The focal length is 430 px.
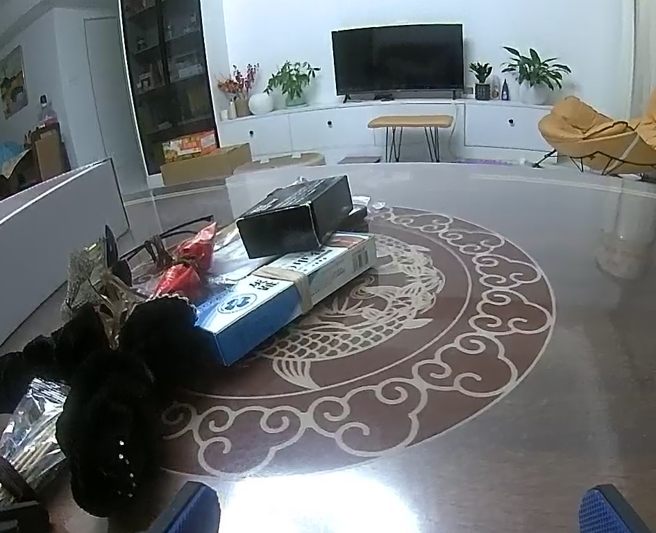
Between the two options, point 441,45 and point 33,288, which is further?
point 441,45

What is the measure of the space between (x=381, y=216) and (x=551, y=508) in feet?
0.985

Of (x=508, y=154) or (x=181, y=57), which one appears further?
(x=181, y=57)

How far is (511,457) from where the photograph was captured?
0.456 ft

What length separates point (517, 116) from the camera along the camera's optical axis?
2.502 meters

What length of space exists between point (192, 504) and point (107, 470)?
85 mm

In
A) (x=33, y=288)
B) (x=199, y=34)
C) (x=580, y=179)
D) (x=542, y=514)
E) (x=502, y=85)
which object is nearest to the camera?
(x=542, y=514)

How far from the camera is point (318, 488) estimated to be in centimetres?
14.3

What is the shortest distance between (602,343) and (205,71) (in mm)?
3591

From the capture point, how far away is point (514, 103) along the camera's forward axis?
2.495 meters

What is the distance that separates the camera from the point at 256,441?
6.64 inches

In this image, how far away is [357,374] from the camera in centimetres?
19.7

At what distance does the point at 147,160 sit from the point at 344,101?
1836mm

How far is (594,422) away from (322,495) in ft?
0.381

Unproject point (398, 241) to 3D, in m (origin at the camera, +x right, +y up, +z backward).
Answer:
(0.054, 0.020, -0.331)

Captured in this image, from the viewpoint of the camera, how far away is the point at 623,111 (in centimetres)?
227.3

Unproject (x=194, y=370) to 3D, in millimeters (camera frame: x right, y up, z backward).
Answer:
(-73, -52, -218)

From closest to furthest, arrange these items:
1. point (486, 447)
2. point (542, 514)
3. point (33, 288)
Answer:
1. point (542, 514)
2. point (486, 447)
3. point (33, 288)

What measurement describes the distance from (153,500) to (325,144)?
303.2cm

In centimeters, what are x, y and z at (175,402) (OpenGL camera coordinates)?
(-7.9, -6.5, -20.0)

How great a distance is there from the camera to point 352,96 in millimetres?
3040

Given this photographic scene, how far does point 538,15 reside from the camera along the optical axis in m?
2.319
